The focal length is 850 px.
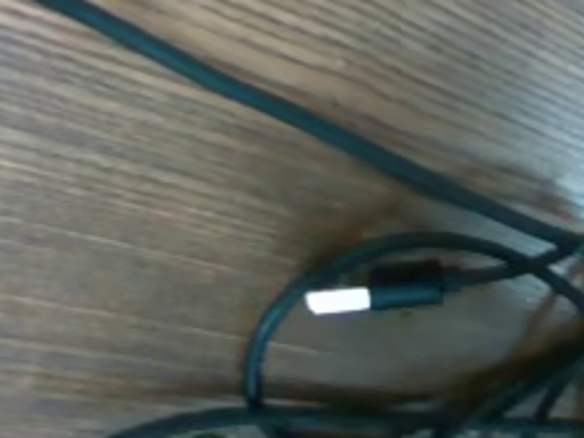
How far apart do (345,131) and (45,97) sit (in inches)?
2.35

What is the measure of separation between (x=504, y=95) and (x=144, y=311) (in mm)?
94

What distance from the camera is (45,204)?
17.6 cm

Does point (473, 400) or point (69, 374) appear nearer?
point (69, 374)

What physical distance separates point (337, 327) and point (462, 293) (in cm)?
3.3

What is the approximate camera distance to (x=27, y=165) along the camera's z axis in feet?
0.567

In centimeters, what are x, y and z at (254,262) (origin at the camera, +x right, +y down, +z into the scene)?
(-0.7, 0.9, 19.2)

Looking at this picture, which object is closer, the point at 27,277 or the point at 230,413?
the point at 27,277

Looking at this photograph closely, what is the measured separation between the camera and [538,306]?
0.219m

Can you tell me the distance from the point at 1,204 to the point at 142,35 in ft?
0.134

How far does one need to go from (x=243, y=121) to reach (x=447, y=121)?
0.047m

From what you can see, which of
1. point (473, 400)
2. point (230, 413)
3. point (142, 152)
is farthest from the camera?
point (473, 400)

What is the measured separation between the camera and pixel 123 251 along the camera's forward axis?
183 millimetres

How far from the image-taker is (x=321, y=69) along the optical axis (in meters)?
0.183

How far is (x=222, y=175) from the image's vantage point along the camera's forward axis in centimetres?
18.4

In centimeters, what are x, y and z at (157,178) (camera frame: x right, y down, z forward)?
(-2.6, -0.8, 18.0)

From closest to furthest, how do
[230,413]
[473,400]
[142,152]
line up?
[142,152] → [230,413] → [473,400]

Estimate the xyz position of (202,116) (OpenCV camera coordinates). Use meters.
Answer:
(-0.017, -0.021, 0.179)

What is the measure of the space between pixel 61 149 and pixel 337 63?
0.187 feet

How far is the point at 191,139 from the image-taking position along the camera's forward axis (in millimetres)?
180

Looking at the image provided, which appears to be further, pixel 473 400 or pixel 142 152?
pixel 473 400

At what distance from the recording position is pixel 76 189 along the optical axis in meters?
0.176

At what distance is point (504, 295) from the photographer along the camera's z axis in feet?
0.705
